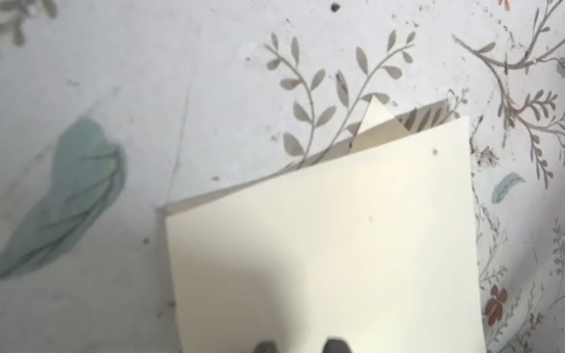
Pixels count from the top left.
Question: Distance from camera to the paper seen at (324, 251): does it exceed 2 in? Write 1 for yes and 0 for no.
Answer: 1

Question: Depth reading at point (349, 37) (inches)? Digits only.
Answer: 4

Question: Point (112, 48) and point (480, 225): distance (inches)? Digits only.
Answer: 5

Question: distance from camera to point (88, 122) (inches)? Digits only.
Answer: 3

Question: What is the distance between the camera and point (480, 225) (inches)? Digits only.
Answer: 6

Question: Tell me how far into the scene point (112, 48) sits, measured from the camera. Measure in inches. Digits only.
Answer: 3

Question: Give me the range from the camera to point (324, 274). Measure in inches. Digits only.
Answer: 5

